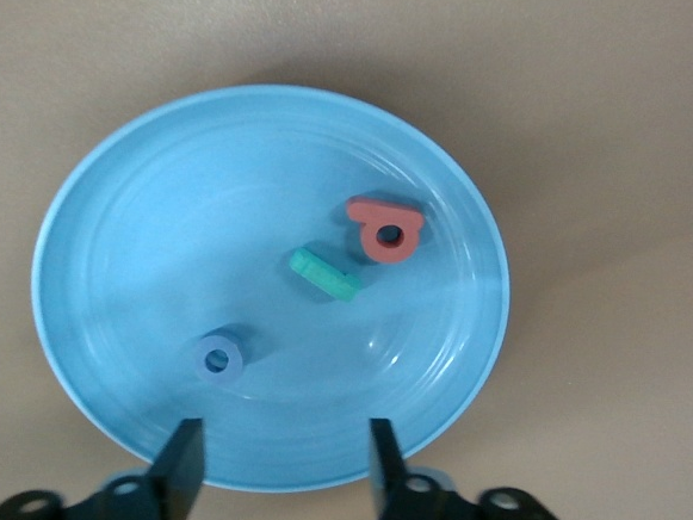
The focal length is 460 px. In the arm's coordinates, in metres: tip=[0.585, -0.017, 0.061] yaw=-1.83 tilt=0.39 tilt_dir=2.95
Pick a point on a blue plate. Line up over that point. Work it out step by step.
Blue plate: at (172, 231)
Where the gripper would land: (288, 338)
Error right in the picture ≈ -0.047 m
Error up in the picture ≈ 0.056 m
Picture right, in the arm's axes = (cos(yaw), sin(yaw)) = (cos(-1.83), sin(-1.83)) = (-0.256, -0.967)
Picture up, in the arm's axes = (-sin(yaw), cos(yaw)) = (0.967, -0.256)
Move = error right * picture right + error up * picture up = -0.047 * (-0.256, -0.967) + 0.056 * (0.967, -0.256) = (0.066, 0.031) m
New position = tip + move = (0.585, -0.017) + (0.066, 0.031) = (0.651, 0.014) m
Distance to move = sqrt(0.066^2 + 0.031^2) = 0.073 m
Lined up before the move (within 0.02 m)? 0.073 >= 0.02, so no
